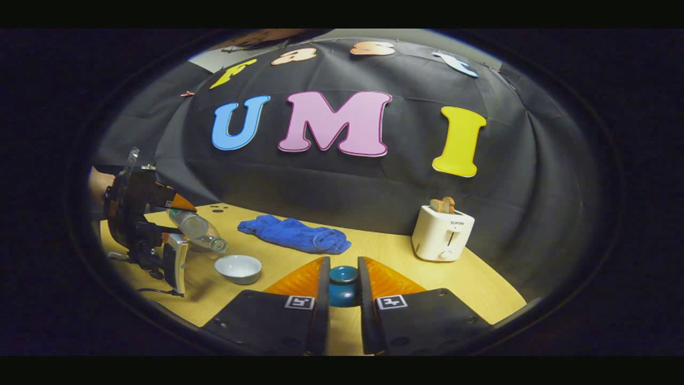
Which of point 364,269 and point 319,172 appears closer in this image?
point 364,269

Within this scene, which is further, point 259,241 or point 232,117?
point 232,117

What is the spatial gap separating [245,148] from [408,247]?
2.538 feet

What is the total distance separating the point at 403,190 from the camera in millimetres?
520

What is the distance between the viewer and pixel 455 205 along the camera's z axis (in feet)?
1.598

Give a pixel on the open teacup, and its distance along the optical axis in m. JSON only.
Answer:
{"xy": [238, 268], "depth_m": 0.241}

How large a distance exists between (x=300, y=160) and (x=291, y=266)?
0.406m

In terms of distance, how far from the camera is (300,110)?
0.474 m

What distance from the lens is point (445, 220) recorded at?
33.7cm

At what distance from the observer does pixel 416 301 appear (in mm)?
60

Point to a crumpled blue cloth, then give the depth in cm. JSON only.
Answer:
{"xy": [293, 234], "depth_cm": 44.9}

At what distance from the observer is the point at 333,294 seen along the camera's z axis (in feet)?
0.330

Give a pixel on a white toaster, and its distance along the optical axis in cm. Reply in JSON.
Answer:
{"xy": [442, 232], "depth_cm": 34.4}

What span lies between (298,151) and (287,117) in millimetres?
168

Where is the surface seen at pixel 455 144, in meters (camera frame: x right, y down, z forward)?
(0.395, -0.243, 0.411)

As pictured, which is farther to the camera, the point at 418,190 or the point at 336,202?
the point at 336,202

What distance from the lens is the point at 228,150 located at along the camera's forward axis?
1.900 ft

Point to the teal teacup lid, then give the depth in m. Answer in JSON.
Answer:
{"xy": [342, 278], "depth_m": 0.112}

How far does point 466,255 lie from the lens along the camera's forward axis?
1.280ft

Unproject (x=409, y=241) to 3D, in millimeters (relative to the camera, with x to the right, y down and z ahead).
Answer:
(233, 143, 521)

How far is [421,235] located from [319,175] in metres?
0.398
